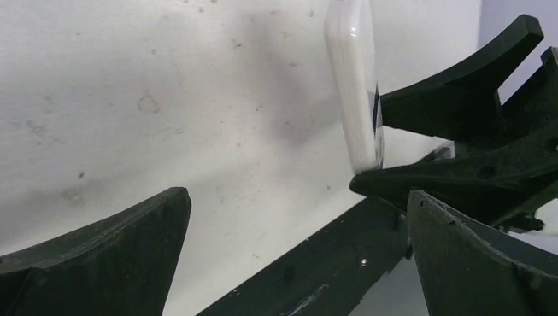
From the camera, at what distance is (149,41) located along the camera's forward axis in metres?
0.201

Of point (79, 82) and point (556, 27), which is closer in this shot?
point (79, 82)

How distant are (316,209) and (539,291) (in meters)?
0.286

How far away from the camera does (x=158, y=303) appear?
12.6cm

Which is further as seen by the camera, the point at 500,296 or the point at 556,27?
the point at 556,27

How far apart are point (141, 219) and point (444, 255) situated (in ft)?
0.294

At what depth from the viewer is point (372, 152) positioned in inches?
8.43

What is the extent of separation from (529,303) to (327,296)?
339mm

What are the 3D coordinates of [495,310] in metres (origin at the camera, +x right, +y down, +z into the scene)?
(0.046, 0.032, 0.075)

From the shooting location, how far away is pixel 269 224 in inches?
11.74

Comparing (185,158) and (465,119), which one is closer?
(185,158)

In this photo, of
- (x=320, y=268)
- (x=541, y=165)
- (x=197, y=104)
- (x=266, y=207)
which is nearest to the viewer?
(x=541, y=165)

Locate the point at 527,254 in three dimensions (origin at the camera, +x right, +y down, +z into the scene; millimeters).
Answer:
(55, 21, 78)

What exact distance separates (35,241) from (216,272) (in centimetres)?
11.7

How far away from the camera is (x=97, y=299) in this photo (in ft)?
0.299

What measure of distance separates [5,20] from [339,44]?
0.453 feet

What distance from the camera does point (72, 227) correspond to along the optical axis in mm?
190

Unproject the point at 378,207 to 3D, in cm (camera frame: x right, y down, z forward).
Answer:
(12.1, 5.9, 43.9)

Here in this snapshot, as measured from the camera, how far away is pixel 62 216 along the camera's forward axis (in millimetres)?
186

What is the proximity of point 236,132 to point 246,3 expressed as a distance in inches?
3.36

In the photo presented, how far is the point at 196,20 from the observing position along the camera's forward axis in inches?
8.63

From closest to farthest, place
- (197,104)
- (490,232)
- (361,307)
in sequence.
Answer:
(490,232)
(197,104)
(361,307)

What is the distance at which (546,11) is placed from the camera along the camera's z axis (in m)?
0.602
